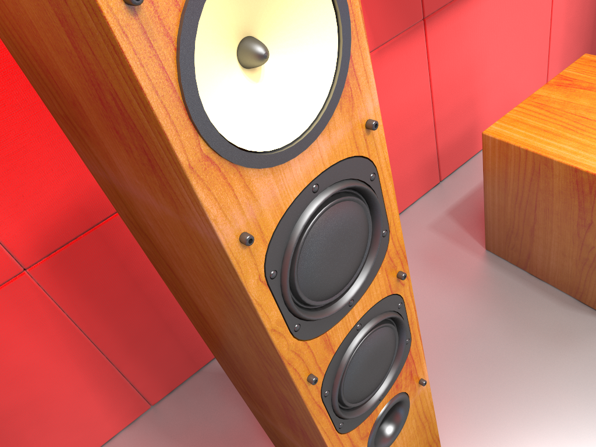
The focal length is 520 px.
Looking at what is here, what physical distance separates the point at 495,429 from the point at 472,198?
2.19 ft

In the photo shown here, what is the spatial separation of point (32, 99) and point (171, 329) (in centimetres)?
58

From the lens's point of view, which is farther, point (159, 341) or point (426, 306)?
point (426, 306)

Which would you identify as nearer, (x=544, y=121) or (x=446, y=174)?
(x=544, y=121)

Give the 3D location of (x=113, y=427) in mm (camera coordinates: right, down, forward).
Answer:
(-423, 468, 1185)

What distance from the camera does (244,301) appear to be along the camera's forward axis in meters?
0.46

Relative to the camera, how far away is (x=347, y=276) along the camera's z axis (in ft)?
1.71

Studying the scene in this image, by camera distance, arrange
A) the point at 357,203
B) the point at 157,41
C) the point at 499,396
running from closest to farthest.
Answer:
1. the point at 157,41
2. the point at 357,203
3. the point at 499,396

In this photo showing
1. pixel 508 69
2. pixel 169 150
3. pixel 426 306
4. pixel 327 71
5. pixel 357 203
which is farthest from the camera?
pixel 508 69

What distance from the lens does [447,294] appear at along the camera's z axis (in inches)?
48.9

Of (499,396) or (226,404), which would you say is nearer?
(499,396)

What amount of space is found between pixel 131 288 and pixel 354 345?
612 mm

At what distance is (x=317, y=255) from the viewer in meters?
0.47

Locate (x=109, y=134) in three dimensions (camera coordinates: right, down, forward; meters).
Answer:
(-0.15, -0.07, 0.41)

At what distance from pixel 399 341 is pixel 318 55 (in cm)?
42

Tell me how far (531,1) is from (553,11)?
0.13 m

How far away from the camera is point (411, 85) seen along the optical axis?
1.28 metres

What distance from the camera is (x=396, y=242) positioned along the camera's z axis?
588 mm

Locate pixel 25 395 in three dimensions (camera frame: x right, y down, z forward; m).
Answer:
(-0.53, 0.34, 1.01)

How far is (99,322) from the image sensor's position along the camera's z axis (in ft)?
3.41

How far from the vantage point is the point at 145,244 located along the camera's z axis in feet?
1.92

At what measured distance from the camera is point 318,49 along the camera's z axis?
0.41 meters

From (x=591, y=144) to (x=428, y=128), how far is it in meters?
0.48
